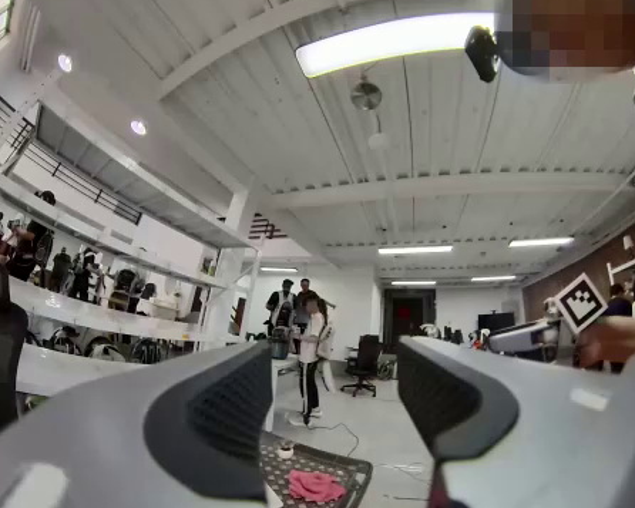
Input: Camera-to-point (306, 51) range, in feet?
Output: ~2.9 feet
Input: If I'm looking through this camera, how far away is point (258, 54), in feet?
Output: ~3.8 feet
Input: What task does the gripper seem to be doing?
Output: It seems to be about to pick up the pink cloth from the dark tray, or to have just put it down.
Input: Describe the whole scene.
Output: A gripper with two dark, ridged fingers is held open in a large white room with bright lights on the ceiling. Below it is a dark tray with a crumpled pink cloth in it, and several people are standing further back. White shelves run along the left side, and a black office chair stands on the pale floor.
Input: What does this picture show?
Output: It shows a wide view past an open gripper into a white workshop-like room, with a pink cloth in a dark tray below and people in the background.
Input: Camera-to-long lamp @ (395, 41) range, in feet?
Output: ~2.4 feet
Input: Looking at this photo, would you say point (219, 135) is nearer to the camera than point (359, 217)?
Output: Yes
